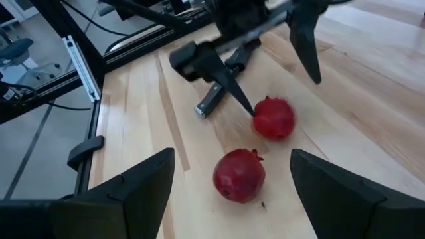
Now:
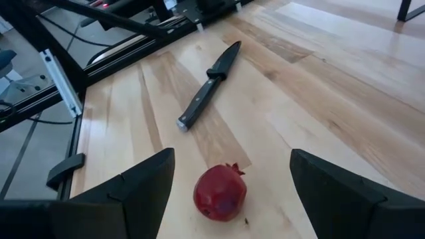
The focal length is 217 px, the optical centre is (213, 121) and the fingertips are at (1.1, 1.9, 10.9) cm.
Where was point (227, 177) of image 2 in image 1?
[246, 161]
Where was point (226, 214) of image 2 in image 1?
[243, 196]
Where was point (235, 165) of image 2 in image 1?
[254, 151]
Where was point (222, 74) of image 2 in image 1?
[240, 65]
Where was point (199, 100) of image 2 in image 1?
[217, 89]
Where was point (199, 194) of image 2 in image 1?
[218, 176]
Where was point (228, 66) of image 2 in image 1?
[246, 57]
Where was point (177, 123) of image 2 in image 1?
[195, 110]
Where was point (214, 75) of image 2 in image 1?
[232, 65]
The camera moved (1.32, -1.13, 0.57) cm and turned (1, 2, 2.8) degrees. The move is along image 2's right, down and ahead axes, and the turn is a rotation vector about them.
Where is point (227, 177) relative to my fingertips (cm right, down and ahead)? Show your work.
Same point in image 1: (246, 161)
Lens distortion: small
With the camera's turn undone = (246, 161) rotated by (-1, -2, -2.8) degrees = (240, 163)
Disparity in y = 163 - 177 = -14 px
Pixels from centre = 163 - 121 = 42 px
Depth = (focal length * move down - pixels from centre * move ahead) / disparity = (217 * (-1.13) - 42 * 0.57) / (-14) = (-245.21 - 23.94) / (-14) = -269.15 / (-14) = 19.2 cm
Right of the camera = (x - centre x) * depth / focal length = (227 - 213) * 19.2 / 217 = 1.2 cm
Down from the camera = (y - centre y) * depth / focal length = (177 - 121) * 19.2 / 217 = 5.0 cm
Offset = (right, down, depth) - fingertips = (1.2, 5.0, 19.2) - (1.1, 1.9, 10.9) = (0.1, 3.1, 8.3) cm
Would the fingertips close on that exact spot? no
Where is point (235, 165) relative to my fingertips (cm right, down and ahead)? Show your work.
Same point in image 1: (254, 151)
Lens distortion: small
With the camera's turn undone = (254, 151) rotated by (-1, -2, -2.8) degrees = (248, 153)
Disparity in x = 248 - 235 = 13 px
Pixels from centre = 248 - 213 = 35 px
Depth = (focal length * move right - pixels from centre * move ahead) / disparity = (217 * 1.32 - 35 * 0.57) / 13 = (286.44 - 19.95) / 13 = 266.49 / 13 = 20.5 cm
Right of the camera = (x - centre x) * depth / focal length = (235 - 213) * 20.5 / 217 = 2.1 cm
Down from the camera = (y - centre y) * depth / focal length = (165 - 121) * 20.5 / 217 = 4.2 cm
Offset = (right, down, depth) - fingertips = (2.1, 4.2, 20.5) - (1.1, 1.9, 10.9) = (1.0, 2.3, 9.6) cm
Would the fingertips close on that exact spot? no
